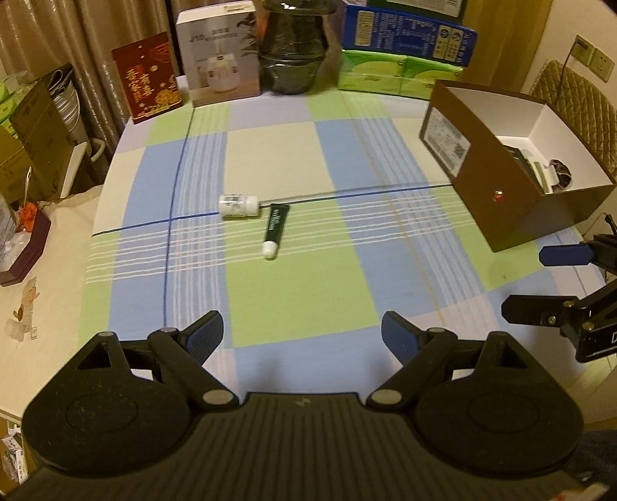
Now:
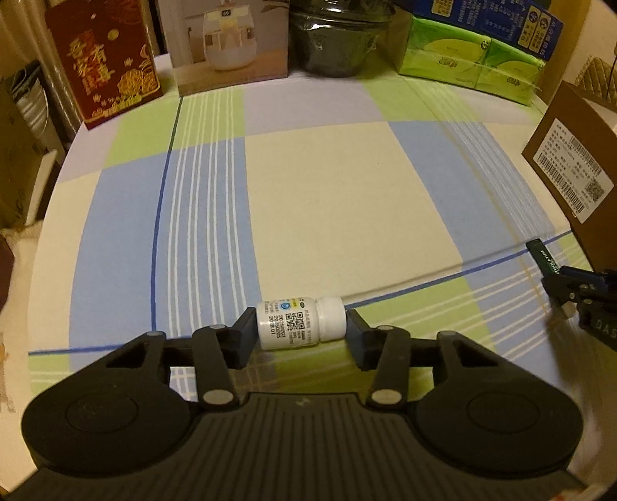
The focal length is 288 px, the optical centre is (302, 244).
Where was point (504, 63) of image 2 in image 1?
[420, 73]
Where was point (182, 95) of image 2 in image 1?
[195, 106]
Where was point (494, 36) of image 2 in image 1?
[409, 54]
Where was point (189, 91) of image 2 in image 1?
[199, 104]
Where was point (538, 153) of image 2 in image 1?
[426, 134]
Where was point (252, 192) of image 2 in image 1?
[227, 158]
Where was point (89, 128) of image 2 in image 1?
[135, 123]
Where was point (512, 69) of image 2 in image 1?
[428, 77]
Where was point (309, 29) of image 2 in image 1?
[268, 67]
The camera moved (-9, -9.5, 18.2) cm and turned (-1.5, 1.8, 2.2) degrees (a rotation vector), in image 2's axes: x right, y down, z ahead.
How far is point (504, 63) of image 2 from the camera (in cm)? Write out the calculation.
Match in image 1: (420, 73)
Lens distortion: too large to triangulate
Depth by eye ≈ 28.2 cm
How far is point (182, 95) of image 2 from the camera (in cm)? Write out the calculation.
Match in image 1: (195, 106)
Lens distortion: too large to triangulate
Depth by eye ≈ 28.3 cm
